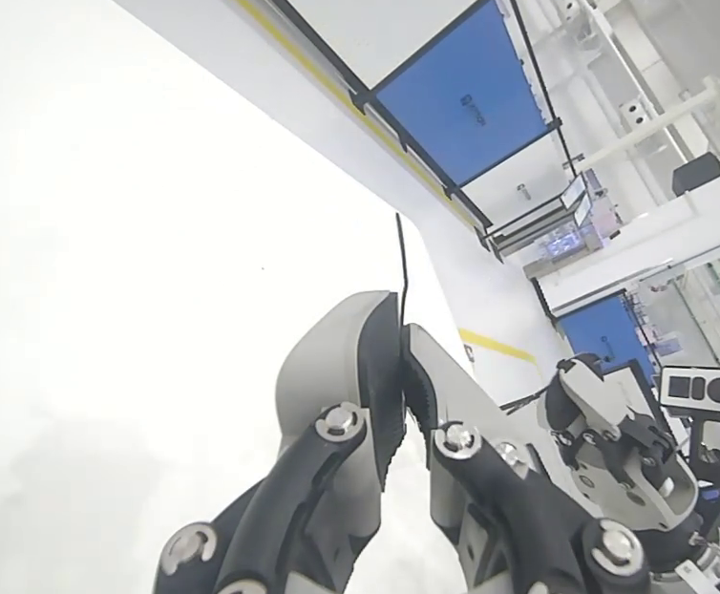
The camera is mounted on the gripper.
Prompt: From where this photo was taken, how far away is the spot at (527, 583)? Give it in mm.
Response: 58 millimeters.

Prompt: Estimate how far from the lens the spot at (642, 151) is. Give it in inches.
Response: 170.5 inches.

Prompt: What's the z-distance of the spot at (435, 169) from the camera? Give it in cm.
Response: 315.4 centimeters.

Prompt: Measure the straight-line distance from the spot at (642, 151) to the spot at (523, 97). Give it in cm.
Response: 249.0 centimeters.

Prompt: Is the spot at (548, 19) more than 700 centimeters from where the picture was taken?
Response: No.

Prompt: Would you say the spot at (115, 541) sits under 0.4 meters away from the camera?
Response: Yes.

